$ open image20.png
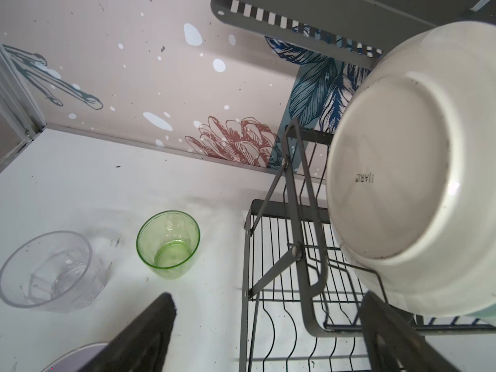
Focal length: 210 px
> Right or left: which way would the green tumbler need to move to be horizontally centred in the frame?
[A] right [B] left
[A] right
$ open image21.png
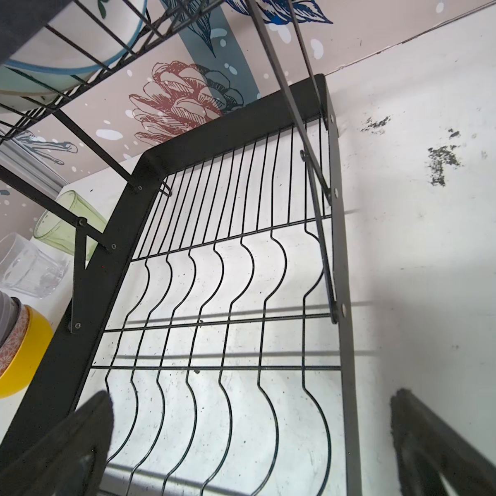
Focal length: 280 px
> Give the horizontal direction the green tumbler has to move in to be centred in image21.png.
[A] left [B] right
[B] right
